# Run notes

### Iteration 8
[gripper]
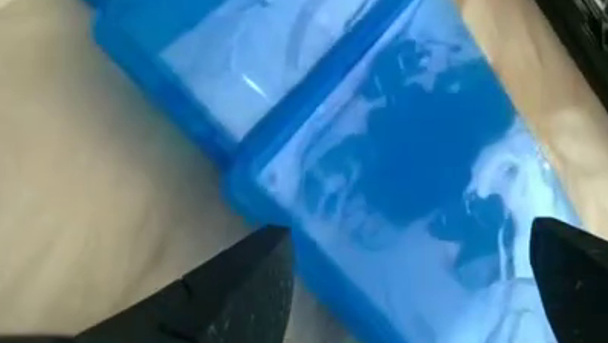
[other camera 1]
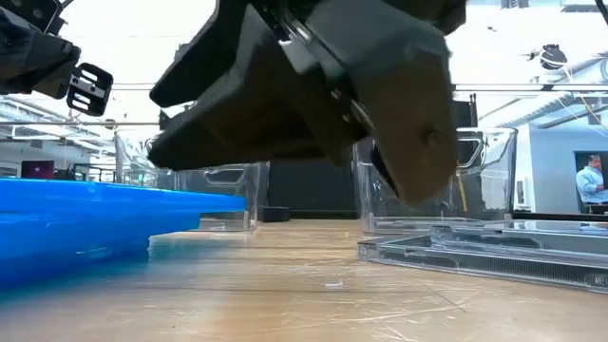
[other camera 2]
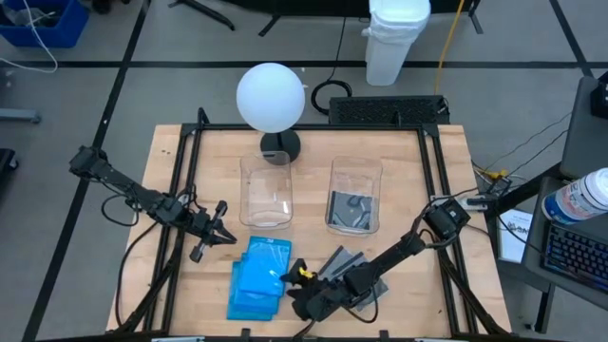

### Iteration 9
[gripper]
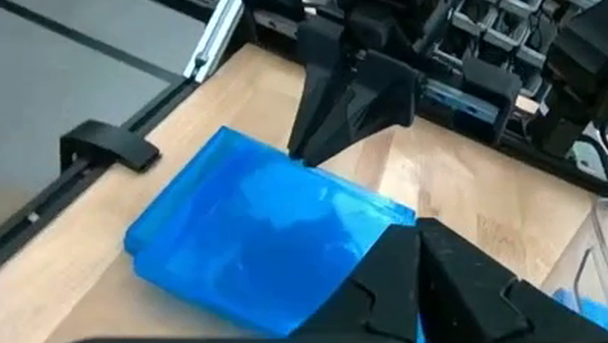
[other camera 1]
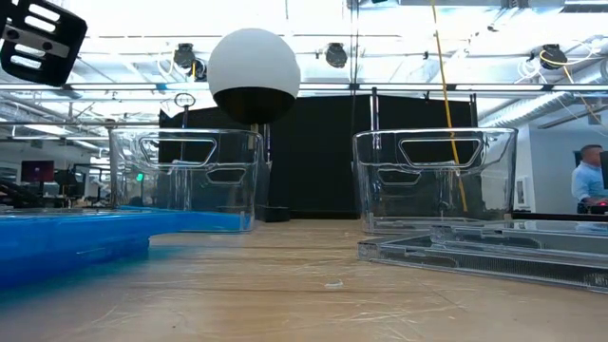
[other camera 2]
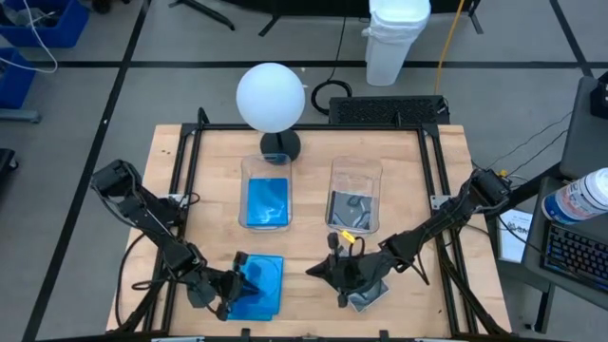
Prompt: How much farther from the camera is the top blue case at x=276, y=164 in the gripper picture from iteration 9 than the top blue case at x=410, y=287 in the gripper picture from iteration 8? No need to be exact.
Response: 23 centimeters

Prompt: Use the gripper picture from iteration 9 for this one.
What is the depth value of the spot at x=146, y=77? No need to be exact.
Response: 188 centimeters

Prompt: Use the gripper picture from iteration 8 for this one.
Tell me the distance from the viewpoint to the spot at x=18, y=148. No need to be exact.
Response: 13 centimeters

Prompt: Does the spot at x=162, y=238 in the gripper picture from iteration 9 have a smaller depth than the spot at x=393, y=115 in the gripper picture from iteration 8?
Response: no

